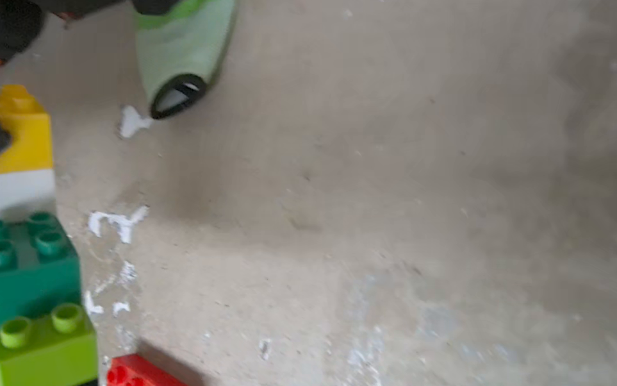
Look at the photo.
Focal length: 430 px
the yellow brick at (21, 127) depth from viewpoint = 5.3 in
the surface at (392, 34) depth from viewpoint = 8.7 in
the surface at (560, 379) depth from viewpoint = 7.0 in
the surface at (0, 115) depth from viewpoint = 5.2 in
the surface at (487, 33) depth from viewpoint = 8.1 in
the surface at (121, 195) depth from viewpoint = 11.1 in
